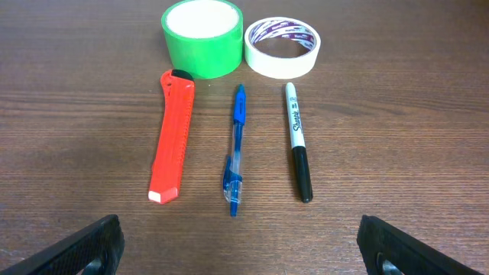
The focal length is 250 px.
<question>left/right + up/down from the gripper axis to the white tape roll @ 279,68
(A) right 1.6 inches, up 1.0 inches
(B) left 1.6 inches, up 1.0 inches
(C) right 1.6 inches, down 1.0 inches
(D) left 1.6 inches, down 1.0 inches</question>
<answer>(A) right 1.6 inches, up 1.0 inches</answer>
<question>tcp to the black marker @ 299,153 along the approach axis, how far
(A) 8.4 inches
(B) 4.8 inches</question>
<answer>(B) 4.8 inches</answer>
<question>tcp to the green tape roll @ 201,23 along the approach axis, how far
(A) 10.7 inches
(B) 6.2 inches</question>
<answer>(A) 10.7 inches</answer>
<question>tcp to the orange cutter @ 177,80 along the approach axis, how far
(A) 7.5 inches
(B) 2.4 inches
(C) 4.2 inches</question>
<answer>(A) 7.5 inches</answer>
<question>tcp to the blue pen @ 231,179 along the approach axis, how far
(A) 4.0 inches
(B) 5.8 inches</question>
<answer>(A) 4.0 inches</answer>
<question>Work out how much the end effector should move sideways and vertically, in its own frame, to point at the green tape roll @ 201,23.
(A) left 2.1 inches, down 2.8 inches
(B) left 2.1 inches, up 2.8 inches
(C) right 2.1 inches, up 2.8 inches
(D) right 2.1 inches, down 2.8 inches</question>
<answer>(B) left 2.1 inches, up 2.8 inches</answer>
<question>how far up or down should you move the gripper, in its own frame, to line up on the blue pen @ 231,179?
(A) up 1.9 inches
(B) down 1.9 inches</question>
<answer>(B) down 1.9 inches</answer>
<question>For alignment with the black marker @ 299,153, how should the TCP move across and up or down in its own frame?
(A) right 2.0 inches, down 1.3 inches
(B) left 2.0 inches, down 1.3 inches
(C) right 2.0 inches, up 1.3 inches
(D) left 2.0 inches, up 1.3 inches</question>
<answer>(A) right 2.0 inches, down 1.3 inches</answer>
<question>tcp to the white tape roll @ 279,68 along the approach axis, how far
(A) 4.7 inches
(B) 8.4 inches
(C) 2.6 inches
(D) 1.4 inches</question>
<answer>(B) 8.4 inches</answer>
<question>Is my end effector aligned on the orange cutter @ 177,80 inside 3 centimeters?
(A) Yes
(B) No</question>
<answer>(B) No</answer>
